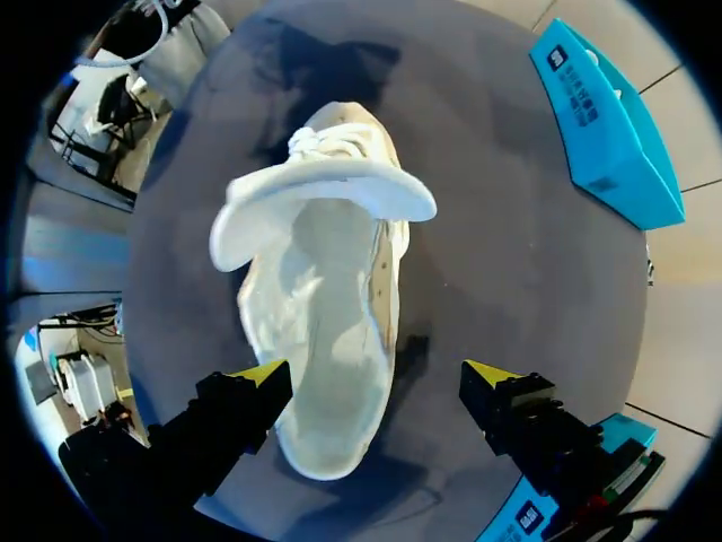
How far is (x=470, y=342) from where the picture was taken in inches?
8.82

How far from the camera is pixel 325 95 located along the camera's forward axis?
222mm

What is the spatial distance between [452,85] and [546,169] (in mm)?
173

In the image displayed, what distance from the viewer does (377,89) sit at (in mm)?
227

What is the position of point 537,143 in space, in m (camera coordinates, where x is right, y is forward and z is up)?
(0.228, 0.240, 0.190)

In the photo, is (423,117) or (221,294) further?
(423,117)

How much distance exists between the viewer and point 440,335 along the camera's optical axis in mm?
222

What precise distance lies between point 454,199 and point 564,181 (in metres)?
0.199

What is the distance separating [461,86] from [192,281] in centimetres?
42.4

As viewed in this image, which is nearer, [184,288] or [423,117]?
[184,288]

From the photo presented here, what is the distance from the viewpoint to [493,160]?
0.233 meters

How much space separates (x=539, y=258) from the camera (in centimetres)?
23.3

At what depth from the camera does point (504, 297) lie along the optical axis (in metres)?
0.228

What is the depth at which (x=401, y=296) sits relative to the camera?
0.221 metres

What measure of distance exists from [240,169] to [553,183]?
39.3 centimetres

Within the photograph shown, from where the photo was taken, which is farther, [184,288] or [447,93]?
[447,93]

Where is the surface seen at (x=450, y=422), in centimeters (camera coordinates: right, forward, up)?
(8.2, 22.0, -16.2)
